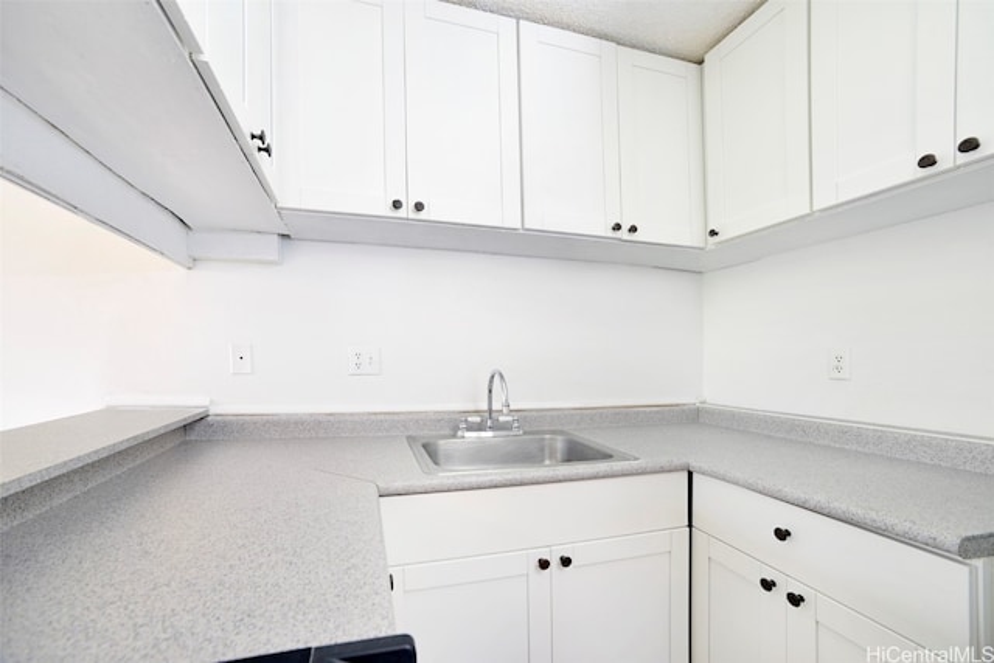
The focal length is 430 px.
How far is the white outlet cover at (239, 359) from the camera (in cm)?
147.4
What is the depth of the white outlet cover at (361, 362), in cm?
157.3
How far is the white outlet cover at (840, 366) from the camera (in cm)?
140.7
